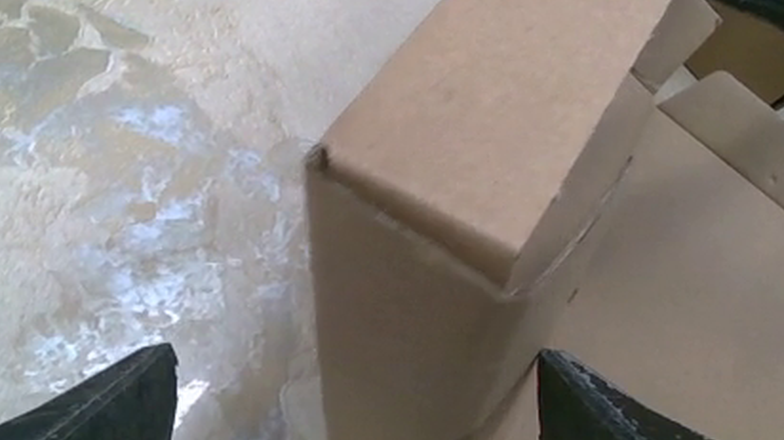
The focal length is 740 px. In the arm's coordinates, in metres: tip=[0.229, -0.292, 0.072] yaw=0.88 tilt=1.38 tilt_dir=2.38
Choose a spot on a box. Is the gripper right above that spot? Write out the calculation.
Box: pixel (463, 183)
Where the gripper would land: (355, 370)
Error right in the picture ≈ -0.005 m (as if seen from straight overhead; perspective puts the point's pixel right of the landing spot)
Error up in the picture ≈ 0.002 m
Picture right, in the arm's axes = (cos(yaw), sin(yaw)) = (cos(0.88), sin(0.88)) = (0.637, 0.771)
Picture up, in the arm's axes = (-sin(yaw), cos(yaw)) = (-0.771, 0.637)
Move = error right × picture right + error up × picture up = -0.005 × (0.637, 0.771) + 0.002 × (-0.771, 0.637) = (-0.005, -0.003) m
Target = tip + move = (0.229, -0.292) + (-0.005, -0.003) = (0.224, -0.295) m
Distance to move = √((-0.005)² + (-0.003)²) = 0.006 m
Lined up (within 0.02 m)? 0.006 < 0.02, so yes
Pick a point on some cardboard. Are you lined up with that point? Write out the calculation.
Cardboard: pixel (737, 303)
Where the gripper would land: (355, 370)
Error right in the picture ≈ 0.168 m
Error up in the picture ≈ 0.067 m
Picture right, in the arm's axes = (cos(yaw), sin(yaw)) = (cos(0.88), sin(0.88)) = (0.637, 0.771)
Picture up, in the arm's axes = (-sin(yaw), cos(yaw)) = (-0.771, 0.637)
Move = error right × picture right + error up × picture up = 0.168 × (0.637, 0.771) + 0.067 × (-0.771, 0.637) = (0.055, 0.172) m
Target = tip + move = (0.229, -0.292) + (0.055, 0.172) = (0.284, -0.120) m
Distance to move = √(0.055² + 0.172²) = 0.181 m
Lined up (within 0.02 m)? 0.181 ≥ 0.02, so no
